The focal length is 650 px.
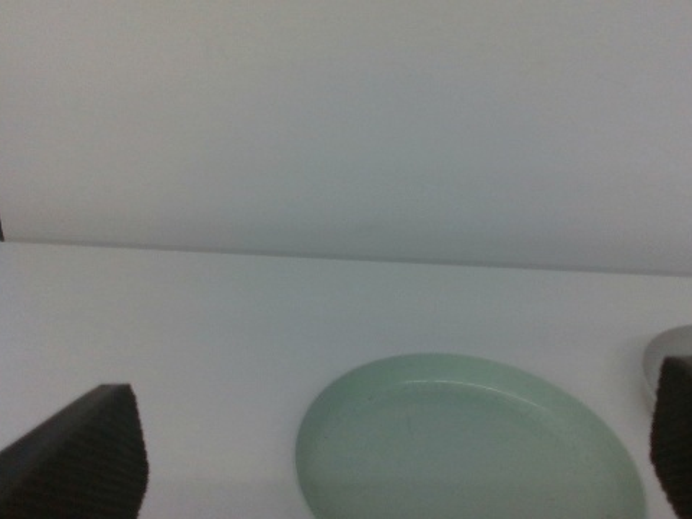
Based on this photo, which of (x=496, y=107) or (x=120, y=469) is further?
(x=496, y=107)

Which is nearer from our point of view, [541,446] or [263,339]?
[541,446]

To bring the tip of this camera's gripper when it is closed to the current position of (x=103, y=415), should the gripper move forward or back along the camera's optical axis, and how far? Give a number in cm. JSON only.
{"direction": "back", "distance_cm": 2.1}

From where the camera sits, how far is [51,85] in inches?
21.59

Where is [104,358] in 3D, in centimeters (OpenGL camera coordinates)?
(-15.5, -6.4, -43.1)

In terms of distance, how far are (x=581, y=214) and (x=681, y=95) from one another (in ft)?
0.429

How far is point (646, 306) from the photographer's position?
539 mm

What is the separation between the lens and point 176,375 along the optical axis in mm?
418

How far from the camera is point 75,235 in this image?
0.611m

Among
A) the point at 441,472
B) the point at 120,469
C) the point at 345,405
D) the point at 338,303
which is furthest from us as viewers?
the point at 338,303

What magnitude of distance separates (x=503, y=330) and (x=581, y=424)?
11.4 centimetres

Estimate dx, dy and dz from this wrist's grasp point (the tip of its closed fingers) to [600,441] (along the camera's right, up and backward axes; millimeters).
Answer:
(137, -76, -251)

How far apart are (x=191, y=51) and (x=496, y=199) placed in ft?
0.966

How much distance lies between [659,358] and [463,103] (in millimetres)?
259

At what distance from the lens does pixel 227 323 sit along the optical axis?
18.76 inches

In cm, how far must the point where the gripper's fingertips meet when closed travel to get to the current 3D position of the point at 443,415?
29.1

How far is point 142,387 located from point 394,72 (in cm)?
31.9

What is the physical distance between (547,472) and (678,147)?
1.188 feet

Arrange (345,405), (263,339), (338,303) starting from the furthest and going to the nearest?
(338,303) → (263,339) → (345,405)

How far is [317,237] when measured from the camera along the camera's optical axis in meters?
0.616

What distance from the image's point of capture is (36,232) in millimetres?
609

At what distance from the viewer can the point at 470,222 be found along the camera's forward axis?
2.000 ft

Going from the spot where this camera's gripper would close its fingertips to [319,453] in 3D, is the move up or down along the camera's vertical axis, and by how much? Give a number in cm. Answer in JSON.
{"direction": "down", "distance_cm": 7.8}

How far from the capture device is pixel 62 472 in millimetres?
85

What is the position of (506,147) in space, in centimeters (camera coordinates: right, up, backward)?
(14.3, 10.0, -57.6)

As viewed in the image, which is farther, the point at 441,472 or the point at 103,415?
the point at 441,472

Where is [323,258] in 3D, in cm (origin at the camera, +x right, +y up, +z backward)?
(-2.1, 0.1, -62.5)
